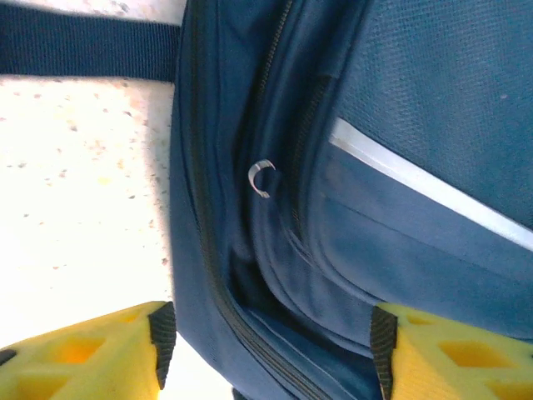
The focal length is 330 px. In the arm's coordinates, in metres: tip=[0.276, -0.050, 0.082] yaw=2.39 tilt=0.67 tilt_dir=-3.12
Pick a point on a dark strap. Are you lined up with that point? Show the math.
Dark strap: at (84, 50)
Going straight down, the gripper lands at: (209, 279)
Gap right in the picture ≈ -0.047 m
Gap up in the picture ≈ 0.093 m
Picture right, in the arm's axes = (cos(yaw), sin(yaw)) = (cos(2.39), sin(2.39)) = (-0.731, 0.683)
Picture up, in the arm's axes = (-sin(yaw), cos(yaw)) = (-0.683, -0.731)
Move = gap right × picture right + gap up × picture up = -0.047 × (-0.731, 0.683) + 0.093 × (-0.683, -0.731) = (-0.029, -0.100) m
New position = tip + move = (0.276, -0.050) + (-0.029, -0.100) = (0.247, -0.150) m
Distance to move = √((-0.029)² + (-0.100)²) = 0.104 m
Lined up (within 0.02 m)? 0.104 ≥ 0.02, so no
